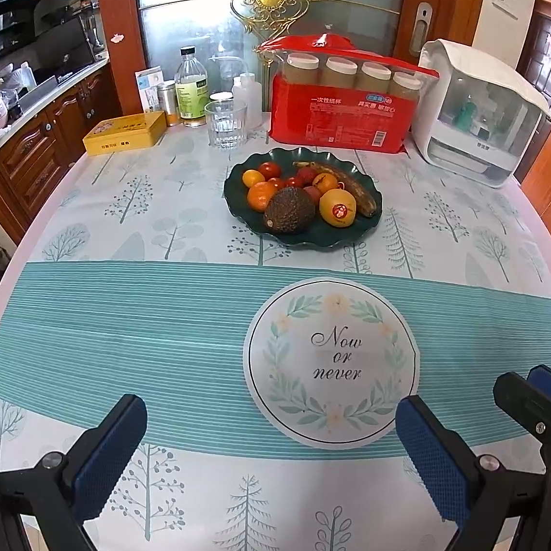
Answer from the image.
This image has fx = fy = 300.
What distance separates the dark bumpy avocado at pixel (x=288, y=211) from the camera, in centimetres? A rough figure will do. ~36 cm
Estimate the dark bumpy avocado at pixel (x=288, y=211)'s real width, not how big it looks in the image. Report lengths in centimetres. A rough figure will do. ~7 cm
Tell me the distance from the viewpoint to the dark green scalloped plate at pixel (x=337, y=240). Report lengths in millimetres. ~389 mm
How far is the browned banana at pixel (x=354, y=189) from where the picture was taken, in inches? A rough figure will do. ~16 in
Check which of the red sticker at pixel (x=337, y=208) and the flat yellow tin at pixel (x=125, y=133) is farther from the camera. the flat yellow tin
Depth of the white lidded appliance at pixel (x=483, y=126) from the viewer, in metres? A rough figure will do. ~0.41 m
